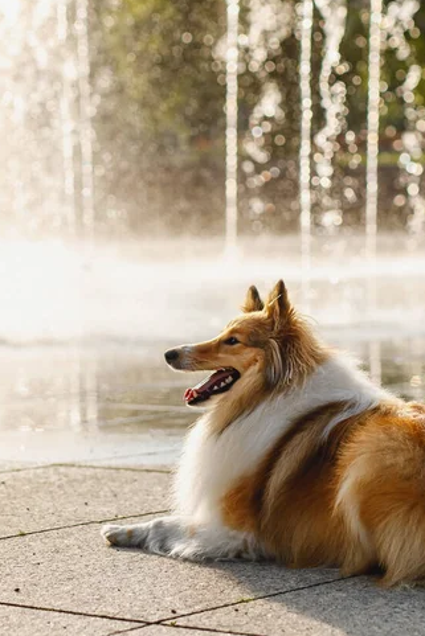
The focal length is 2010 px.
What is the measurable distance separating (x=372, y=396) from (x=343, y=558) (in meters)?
0.75

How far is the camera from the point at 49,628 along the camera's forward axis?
6.55m

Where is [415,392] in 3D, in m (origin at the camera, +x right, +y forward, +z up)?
(1.39, 13.85, -0.51)

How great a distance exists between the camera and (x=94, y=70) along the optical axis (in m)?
57.4

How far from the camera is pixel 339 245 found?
40.6 metres

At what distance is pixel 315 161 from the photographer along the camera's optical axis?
177 ft

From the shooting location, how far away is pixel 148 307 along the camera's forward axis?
75.4ft

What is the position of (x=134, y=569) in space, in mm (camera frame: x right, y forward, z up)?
(-299, 7705, -961)

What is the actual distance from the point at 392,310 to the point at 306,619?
1549 centimetres

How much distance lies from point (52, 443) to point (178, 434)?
812 mm

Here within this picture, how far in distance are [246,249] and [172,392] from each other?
988 inches

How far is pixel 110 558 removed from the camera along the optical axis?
26.0 feet

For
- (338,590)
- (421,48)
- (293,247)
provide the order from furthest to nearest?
1. (421,48)
2. (293,247)
3. (338,590)

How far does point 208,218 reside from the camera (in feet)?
162

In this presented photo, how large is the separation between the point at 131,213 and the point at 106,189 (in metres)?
1.70

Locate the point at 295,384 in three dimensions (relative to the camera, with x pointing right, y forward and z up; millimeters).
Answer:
(327, 7896, -259)

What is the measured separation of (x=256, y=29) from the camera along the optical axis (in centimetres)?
5455

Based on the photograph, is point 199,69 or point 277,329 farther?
point 199,69

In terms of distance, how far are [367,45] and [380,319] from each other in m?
34.4

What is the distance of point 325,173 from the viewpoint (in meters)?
52.1

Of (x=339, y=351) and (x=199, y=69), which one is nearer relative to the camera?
(x=339, y=351)

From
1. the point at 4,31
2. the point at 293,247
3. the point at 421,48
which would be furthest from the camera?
the point at 421,48

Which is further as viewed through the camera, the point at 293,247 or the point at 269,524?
the point at 293,247
